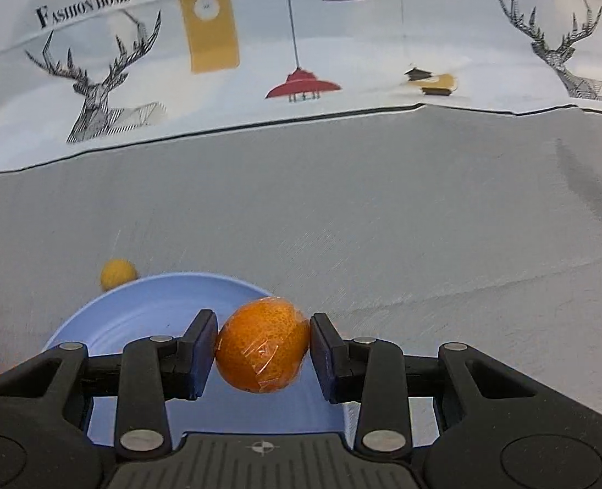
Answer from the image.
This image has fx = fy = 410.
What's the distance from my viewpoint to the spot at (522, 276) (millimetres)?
The camera is 271 mm from the spot at (522, 276).

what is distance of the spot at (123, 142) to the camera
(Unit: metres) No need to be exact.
Roughly 0.39 m from the viewpoint.

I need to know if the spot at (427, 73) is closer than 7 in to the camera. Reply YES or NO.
NO.

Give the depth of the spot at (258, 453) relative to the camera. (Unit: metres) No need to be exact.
Its depth is about 0.06 m.

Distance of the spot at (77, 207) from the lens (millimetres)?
Depth: 339 mm.

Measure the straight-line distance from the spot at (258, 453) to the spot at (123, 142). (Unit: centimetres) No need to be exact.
It's about 40 cm.

